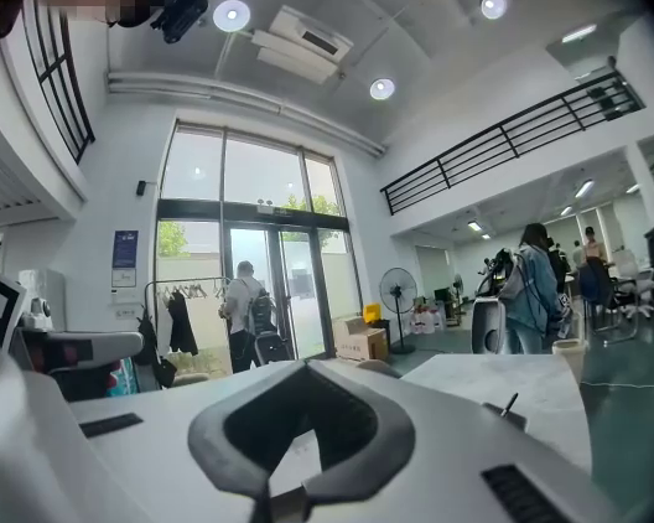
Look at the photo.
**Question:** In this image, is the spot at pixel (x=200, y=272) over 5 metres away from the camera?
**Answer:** Nope.

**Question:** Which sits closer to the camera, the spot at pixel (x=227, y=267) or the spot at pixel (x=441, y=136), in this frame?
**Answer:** The spot at pixel (x=227, y=267).

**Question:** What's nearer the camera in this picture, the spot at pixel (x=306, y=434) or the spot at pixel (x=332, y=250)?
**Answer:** The spot at pixel (x=306, y=434).

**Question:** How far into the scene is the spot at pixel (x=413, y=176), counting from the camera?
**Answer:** Approximately 3.88 metres.

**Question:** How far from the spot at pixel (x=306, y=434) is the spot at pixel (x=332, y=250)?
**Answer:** Approximately 3.30 metres.

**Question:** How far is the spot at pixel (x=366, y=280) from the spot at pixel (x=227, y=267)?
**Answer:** Approximately 2.45 metres.

